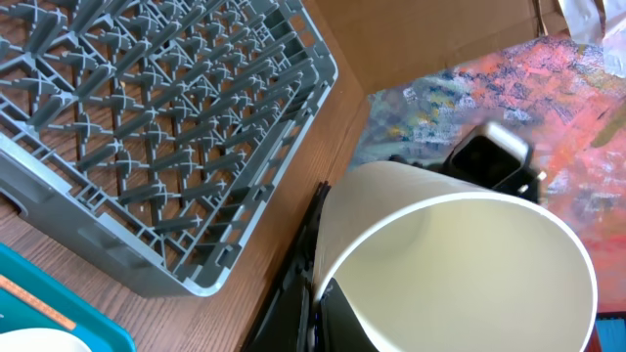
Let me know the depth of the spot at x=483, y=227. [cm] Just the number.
11.3

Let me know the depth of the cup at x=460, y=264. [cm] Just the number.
12.2

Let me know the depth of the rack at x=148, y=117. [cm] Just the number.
31.0

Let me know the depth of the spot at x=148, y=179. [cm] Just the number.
37.6

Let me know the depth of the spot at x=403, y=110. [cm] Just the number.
90.7

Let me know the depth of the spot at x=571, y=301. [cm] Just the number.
8.7

